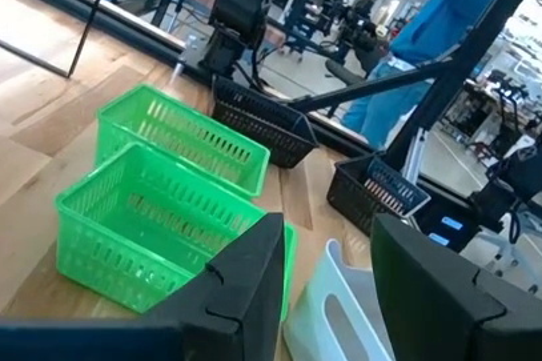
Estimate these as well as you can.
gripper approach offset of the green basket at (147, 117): 345 mm
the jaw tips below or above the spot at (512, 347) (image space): above
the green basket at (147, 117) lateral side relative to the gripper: left
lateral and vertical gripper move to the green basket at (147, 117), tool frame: 169 mm to the left, 58 mm down
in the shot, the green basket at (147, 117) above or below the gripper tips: above
